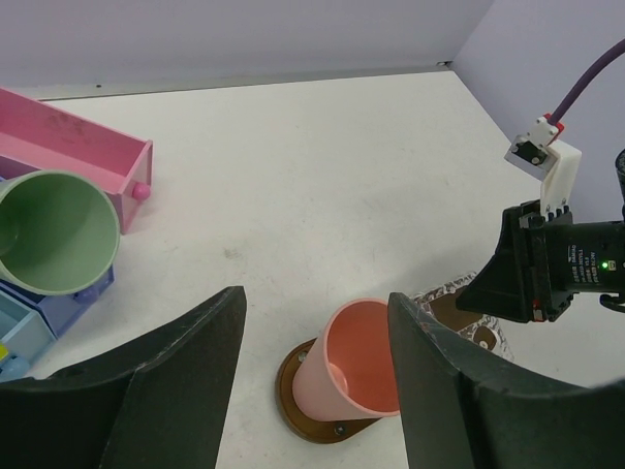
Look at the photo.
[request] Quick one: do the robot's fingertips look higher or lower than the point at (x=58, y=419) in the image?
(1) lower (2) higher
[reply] 2
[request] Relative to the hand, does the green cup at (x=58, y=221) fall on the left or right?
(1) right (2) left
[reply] 2
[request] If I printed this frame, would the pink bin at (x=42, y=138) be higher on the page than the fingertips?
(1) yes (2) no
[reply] 1
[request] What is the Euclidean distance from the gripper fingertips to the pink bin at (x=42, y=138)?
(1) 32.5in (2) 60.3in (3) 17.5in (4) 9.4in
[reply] 3
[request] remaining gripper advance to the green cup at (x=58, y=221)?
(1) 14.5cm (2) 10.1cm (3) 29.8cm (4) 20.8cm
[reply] 1
